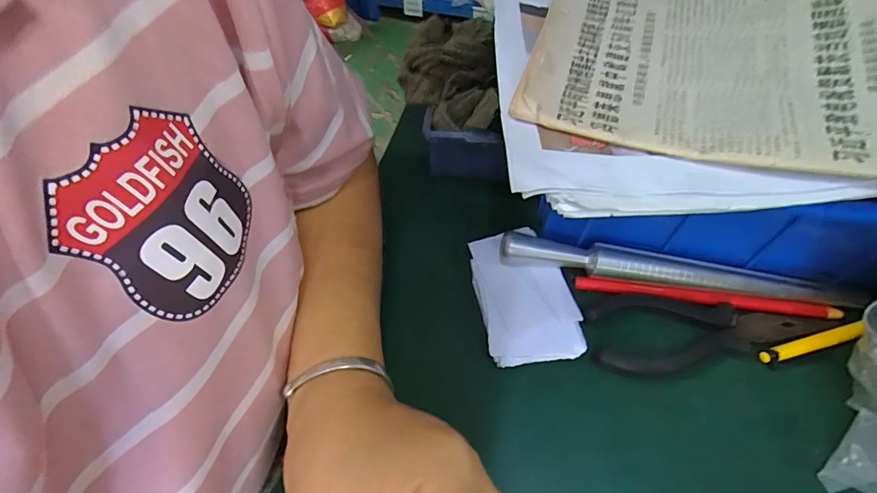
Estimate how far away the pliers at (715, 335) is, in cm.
27.1
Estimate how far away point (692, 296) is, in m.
0.280
